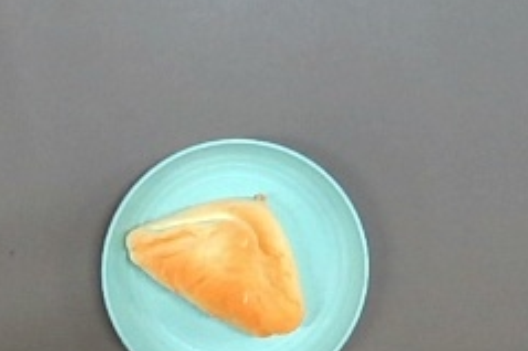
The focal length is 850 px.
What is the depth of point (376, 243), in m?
0.660
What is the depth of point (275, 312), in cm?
63.5
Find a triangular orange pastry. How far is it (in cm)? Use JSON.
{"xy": [222, 254], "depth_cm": 61.5}
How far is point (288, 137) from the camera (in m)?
0.647
